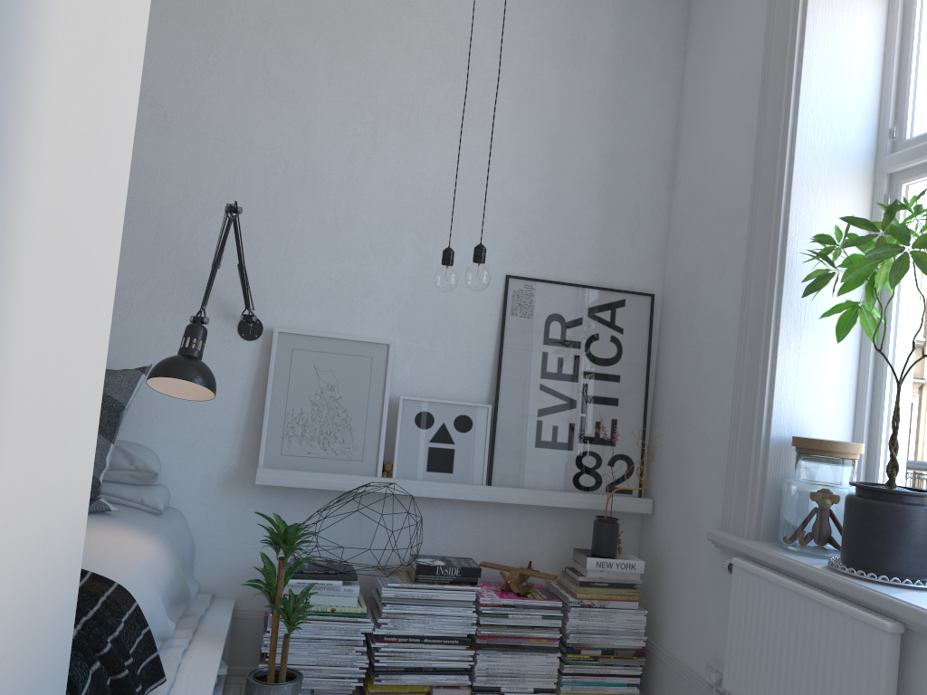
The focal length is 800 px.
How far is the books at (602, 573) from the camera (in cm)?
304.8
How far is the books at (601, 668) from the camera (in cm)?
305.1
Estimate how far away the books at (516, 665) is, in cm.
297.5
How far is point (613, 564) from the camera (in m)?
3.037
